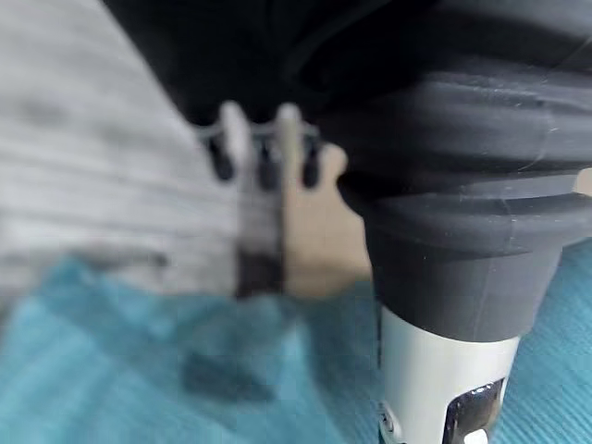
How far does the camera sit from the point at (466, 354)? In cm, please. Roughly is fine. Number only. 8
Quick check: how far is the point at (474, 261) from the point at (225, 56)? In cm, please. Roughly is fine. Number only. 8
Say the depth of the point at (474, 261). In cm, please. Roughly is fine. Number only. 7
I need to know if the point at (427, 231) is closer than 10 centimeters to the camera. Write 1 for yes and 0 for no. 1
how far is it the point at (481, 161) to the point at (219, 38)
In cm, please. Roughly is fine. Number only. 7
